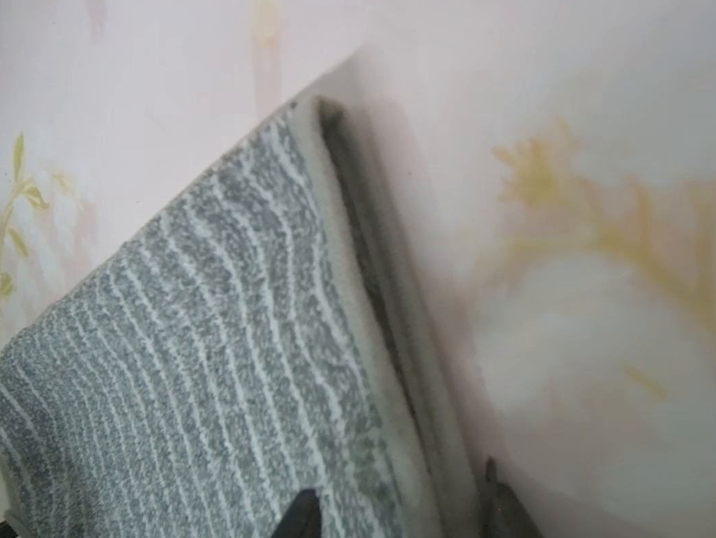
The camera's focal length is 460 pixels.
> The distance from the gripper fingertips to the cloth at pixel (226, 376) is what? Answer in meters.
0.065
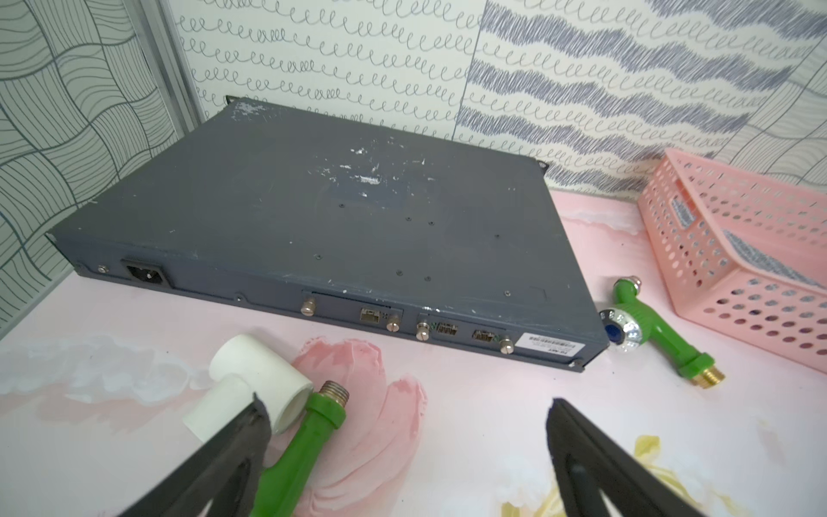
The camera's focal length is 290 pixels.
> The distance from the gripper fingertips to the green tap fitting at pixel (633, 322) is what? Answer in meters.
0.252
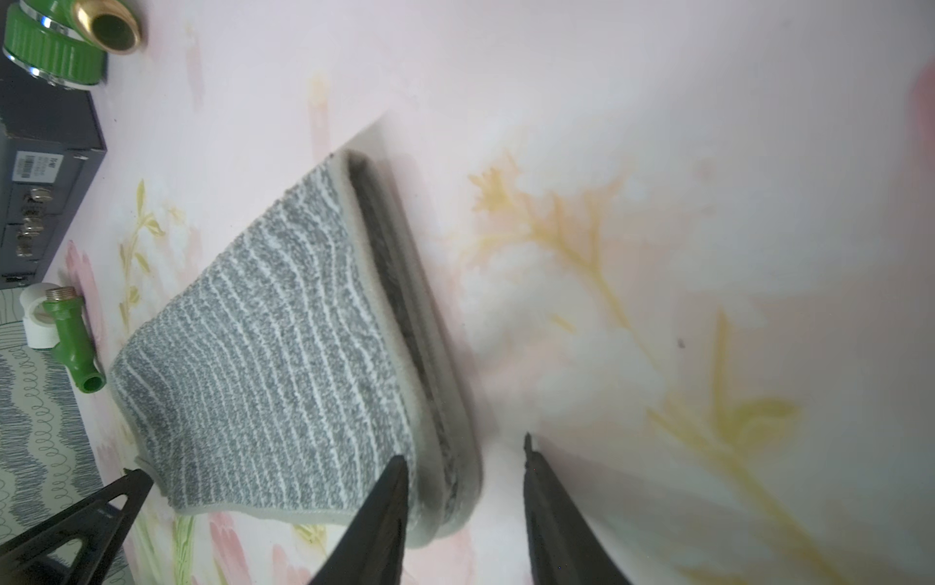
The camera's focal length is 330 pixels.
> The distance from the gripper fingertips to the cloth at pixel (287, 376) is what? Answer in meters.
0.089
